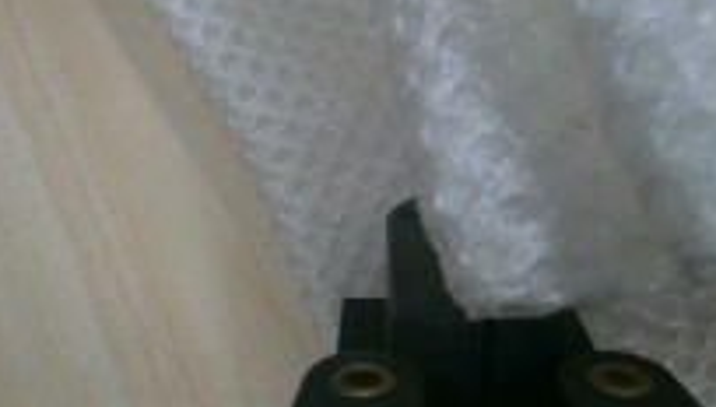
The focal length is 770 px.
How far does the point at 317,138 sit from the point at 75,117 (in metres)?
0.046

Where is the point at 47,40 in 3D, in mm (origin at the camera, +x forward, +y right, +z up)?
(127, -51, 27)

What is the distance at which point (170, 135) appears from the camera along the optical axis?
0.122 metres

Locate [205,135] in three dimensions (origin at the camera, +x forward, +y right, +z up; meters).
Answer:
(0.122, -0.024, 0.011)

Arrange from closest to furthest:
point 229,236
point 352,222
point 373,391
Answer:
point 373,391, point 352,222, point 229,236

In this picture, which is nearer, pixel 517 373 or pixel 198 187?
pixel 517 373

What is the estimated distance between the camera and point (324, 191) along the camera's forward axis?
9.9 centimetres

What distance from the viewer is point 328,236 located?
0.098 m

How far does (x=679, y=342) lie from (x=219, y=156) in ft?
0.236

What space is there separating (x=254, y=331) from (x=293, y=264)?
0.054ft

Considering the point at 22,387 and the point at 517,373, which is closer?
the point at 517,373

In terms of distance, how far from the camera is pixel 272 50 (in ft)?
0.343

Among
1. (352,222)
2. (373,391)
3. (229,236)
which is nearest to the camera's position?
(373,391)

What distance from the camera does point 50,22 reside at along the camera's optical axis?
0.418 ft

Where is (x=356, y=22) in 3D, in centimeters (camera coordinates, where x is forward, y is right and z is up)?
(10.4, 0.0, 2.5)

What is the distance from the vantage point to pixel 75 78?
12.5cm

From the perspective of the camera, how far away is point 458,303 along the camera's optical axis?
75mm

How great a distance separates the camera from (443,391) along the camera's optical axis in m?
0.072

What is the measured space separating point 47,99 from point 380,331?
0.076 metres

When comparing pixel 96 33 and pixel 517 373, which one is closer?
pixel 517 373

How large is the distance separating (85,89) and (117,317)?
37mm

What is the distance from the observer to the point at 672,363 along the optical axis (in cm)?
9.0

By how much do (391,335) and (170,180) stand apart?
0.059 meters
